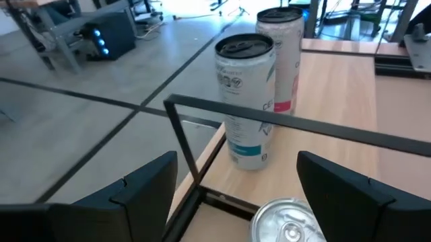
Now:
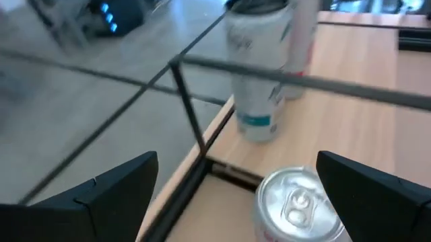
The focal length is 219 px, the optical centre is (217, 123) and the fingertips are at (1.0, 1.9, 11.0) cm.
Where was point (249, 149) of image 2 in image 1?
[242, 177]
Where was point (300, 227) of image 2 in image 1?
out of view
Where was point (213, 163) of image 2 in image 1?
[207, 192]
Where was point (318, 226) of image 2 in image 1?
out of view
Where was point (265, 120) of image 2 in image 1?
[256, 150]
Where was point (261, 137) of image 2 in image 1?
[253, 166]
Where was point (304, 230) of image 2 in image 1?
out of view
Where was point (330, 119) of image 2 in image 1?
[317, 147]
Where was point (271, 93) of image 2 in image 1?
[260, 125]
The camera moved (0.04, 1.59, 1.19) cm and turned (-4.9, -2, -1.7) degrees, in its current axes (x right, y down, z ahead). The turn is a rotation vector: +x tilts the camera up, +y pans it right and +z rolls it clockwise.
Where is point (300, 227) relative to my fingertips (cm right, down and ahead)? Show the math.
Same point in image 1: out of view, so can't triangulate
Depth ≈ 14.7 cm
Right of the camera = (x - centre x) · depth / focal length = (300 - 217) · 14.7 / 219 = 5.6 cm
Down from the camera = (y - centre y) · depth / focal length = (227 - 123) · 14.7 / 219 = 7.0 cm
From the fingertips = (right, down, depth) - fingertips = (5.6, 7.0, 14.7) - (1.0, 1.9, 11.0) = (4.6, 5.1, 3.7) cm
Is that point where the fingertips would close? no
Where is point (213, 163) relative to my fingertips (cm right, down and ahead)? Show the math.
Same point in image 1: (207, 192)
Lens distortion: small
Corrected for the turn = (207, 192) rotated by (4.9, 2, 1.7) degrees = (213, 172)
Shift in y = 172 - 163 = 9 px, too small to triangulate
Depth ≈ 31.2 cm
Right of the camera = (x - centre x) · depth / focal length = (213 - 217) · 31.2 / 219 = -0.6 cm
Down from the camera = (y - centre y) · depth / focal length = (163 - 123) · 31.2 / 219 = 5.7 cm
From the fingertips = (right, down, depth) - fingertips = (-0.6, 5.7, 31.2) - (1.0, 1.9, 11.0) = (-1.6, 3.8, 20.2) cm
Is that point where the fingertips would close? no
